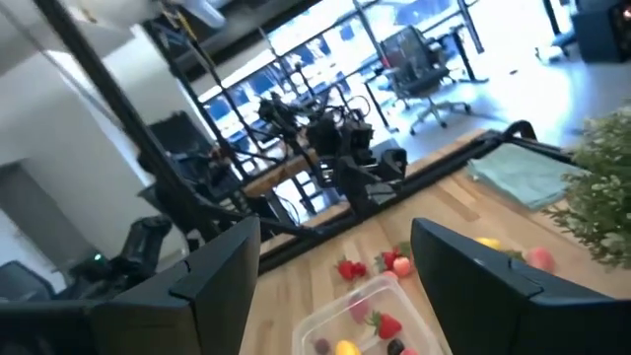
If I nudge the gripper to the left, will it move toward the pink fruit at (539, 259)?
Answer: nope
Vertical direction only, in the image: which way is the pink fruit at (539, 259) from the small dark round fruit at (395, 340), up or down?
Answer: up
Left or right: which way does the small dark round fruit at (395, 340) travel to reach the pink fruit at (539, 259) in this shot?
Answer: right
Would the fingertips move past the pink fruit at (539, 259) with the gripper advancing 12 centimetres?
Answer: nope
